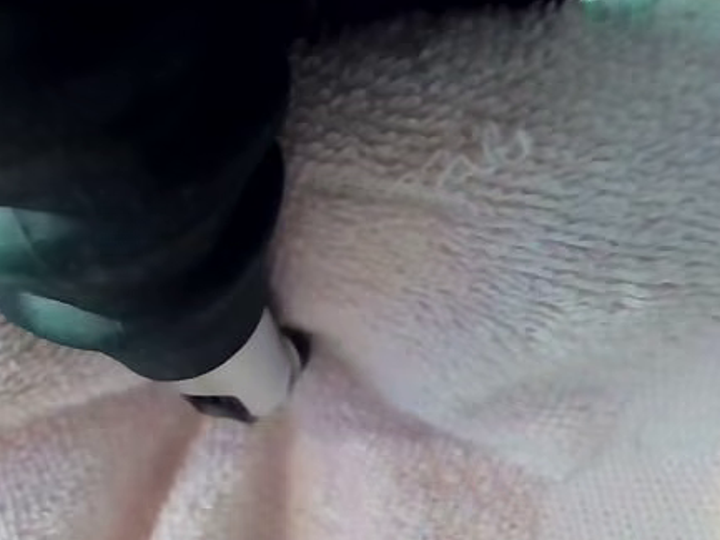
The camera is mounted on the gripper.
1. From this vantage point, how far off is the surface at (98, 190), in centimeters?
Roughly 5.2 centimeters.
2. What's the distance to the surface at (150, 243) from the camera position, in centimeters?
Roughly 6.0 centimeters.
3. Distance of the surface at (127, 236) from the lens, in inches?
Roughly 2.3 inches.
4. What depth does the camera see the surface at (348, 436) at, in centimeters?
Roughly 9.8 centimeters.
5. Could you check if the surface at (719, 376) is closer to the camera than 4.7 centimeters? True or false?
False.
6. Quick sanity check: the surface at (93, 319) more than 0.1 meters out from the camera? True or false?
False.
